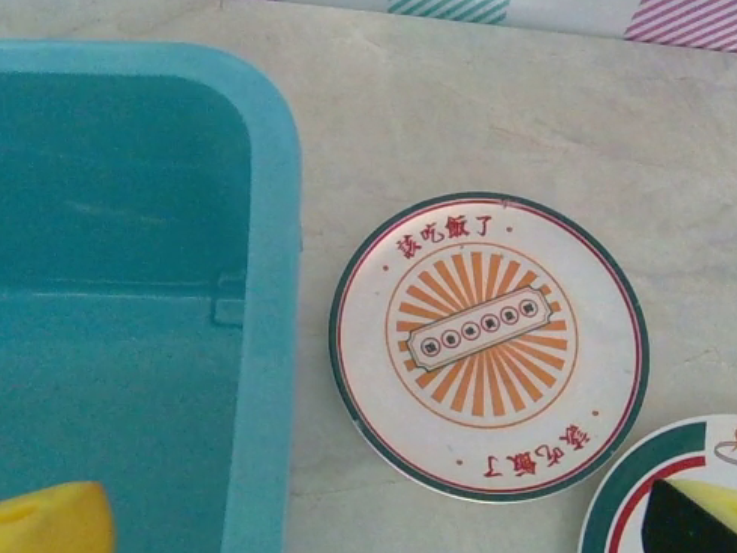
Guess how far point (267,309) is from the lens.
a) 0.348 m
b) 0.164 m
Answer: b) 0.164 m
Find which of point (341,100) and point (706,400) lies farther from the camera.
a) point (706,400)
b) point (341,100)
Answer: b) point (341,100)
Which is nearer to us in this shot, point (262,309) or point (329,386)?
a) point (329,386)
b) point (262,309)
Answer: b) point (262,309)
